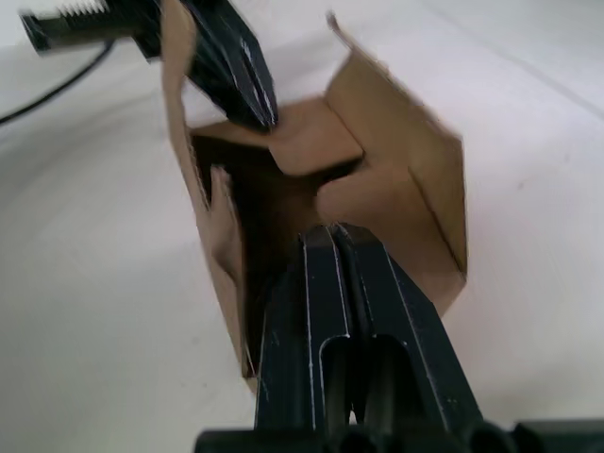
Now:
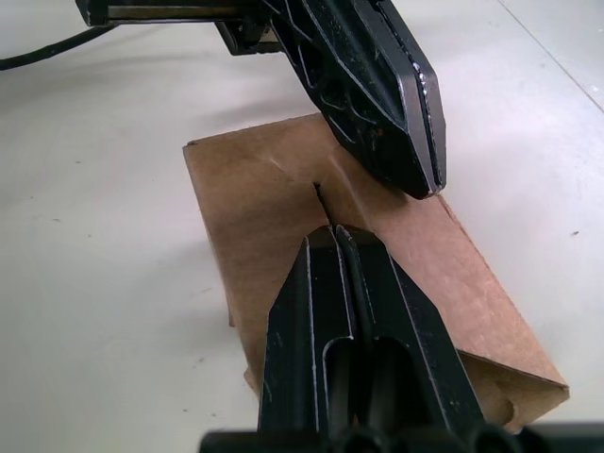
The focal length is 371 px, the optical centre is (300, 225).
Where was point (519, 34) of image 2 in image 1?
[453, 34]
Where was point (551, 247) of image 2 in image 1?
[496, 201]
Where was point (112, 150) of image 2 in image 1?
[120, 196]
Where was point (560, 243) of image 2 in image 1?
[504, 195]
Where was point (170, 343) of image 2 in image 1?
[170, 329]
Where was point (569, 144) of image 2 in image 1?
[508, 113]
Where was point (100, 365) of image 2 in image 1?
[118, 354]
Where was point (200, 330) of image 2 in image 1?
[193, 316]
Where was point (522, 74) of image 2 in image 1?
[459, 65]
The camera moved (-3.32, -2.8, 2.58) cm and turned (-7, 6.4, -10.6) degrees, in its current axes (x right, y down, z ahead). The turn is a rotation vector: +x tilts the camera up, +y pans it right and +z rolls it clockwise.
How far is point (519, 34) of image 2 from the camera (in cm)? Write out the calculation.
In image 1: (453, 34)
Lens distortion: small
With the camera's turn undone = (453, 34) rotated by (7, -6.4, 10.6) degrees = (452, 13)
Disparity in x = 452 − 519 = -67 px
Pixels from centre = 452 − 300 = 152 px
Depth = (focal length × move right − pixels from centre × move ahead) / disparity = (371 × (-3.32) − 152 × 2.58) / (-67) = (-1231.72 − 392.16) / (-67) = -1623.88 / (-67) = 24.2 cm
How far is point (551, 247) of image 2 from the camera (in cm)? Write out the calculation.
In image 1: (496, 201)
Lens distortion: small
With the camera's turn undone = (496, 201) rotated by (7, -6.4, 10.6) degrees = (453, 189)
Disparity in x = 453 − 551 = -98 px
Pixels from centre = 453 − 300 = 153 px
Depth = (focal length × move right − pixels from centre × move ahead) / disparity = (371 × (-3.32) − 153 × 2.58) / (-98) = (-1231.72 − 394.74) / (-98) = -1626.46 / (-98) = 16.6 cm
